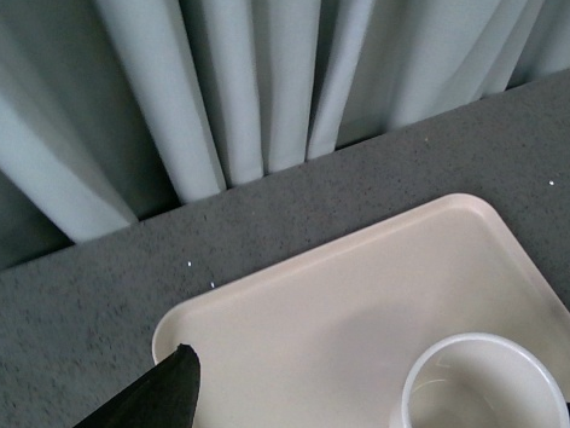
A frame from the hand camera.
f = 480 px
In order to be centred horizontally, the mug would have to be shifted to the left.
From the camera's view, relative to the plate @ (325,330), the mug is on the right.
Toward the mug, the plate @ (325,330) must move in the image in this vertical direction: down.
